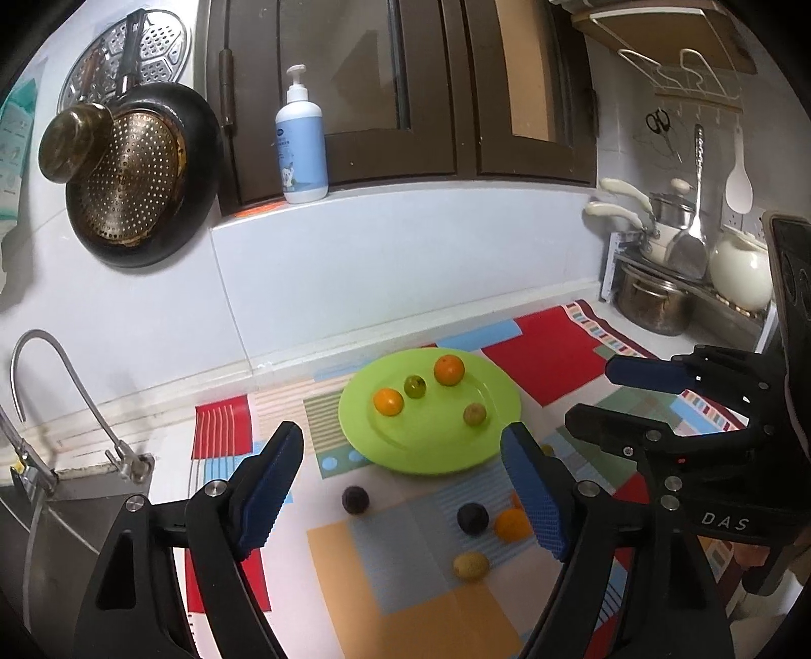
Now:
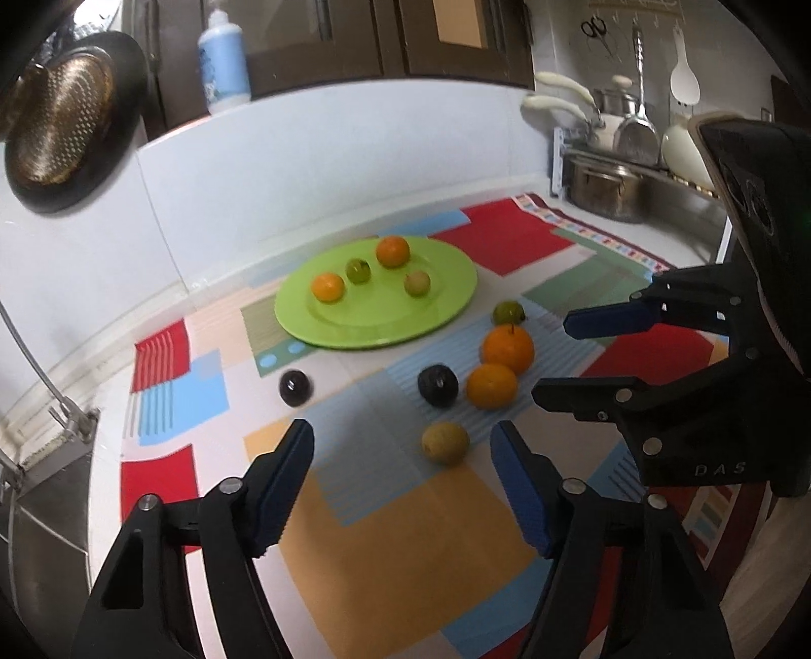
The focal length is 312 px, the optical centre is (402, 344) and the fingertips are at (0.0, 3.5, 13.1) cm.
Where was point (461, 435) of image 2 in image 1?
[484, 564]
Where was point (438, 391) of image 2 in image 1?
[472, 521]
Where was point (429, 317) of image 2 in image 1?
[475, 450]
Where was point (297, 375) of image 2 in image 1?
[359, 492]
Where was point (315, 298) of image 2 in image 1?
[375, 410]
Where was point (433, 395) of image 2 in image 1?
[468, 525]
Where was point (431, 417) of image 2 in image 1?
[463, 542]
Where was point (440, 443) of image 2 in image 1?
[468, 568]
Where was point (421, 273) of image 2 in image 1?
[474, 405]
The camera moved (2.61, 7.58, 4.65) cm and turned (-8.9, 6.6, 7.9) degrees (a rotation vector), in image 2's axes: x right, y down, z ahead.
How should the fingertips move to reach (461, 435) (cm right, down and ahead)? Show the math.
Same point in image 1: (484, 564)
Lens distortion: too large to triangulate
Depth ≈ 17.4 cm
Right of the camera ≈ 3.5 cm
Down from the camera ≈ 5.3 cm
Offset = (right, down, depth) − fingertips = (3.5, 5.3, 17.4) − (0.0, 3.5, 13.1) = (3.5, 1.8, 4.3) cm
Between the fingers? no
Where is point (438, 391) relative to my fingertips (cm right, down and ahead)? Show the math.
Same point in image 1: (472, 521)
Lens distortion: too large to triangulate
Depth ≈ 20.3 cm
Right of the camera = (x − centre x) × depth / focal length = (438 − 402) × 20.3 / 312 = 2.3 cm
Down from the camera = (y − centre y) × depth / focal length = (391 − 344) × 20.3 / 312 = 3.1 cm
Offset = (right, down, depth) − fingertips = (2.3, 3.1, 20.3) − (0.0, 3.5, 13.1) = (2.3, -0.4, 7.2) cm
Between the fingers? no
